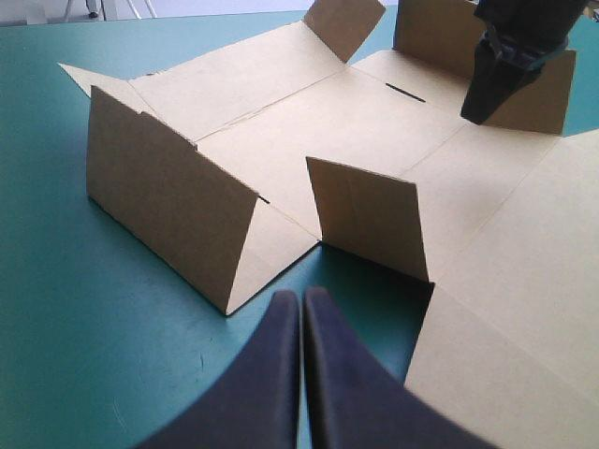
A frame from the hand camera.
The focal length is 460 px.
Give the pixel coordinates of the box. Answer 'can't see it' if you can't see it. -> (356, 123)
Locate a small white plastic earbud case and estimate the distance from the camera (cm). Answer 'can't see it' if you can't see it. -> can't see it
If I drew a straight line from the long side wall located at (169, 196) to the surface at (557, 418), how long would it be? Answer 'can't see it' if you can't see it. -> Around 28.5 centimetres.
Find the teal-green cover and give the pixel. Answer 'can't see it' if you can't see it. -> (85, 319)
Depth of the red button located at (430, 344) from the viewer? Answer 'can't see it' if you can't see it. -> can't see it
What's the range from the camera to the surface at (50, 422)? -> 26.2 centimetres.
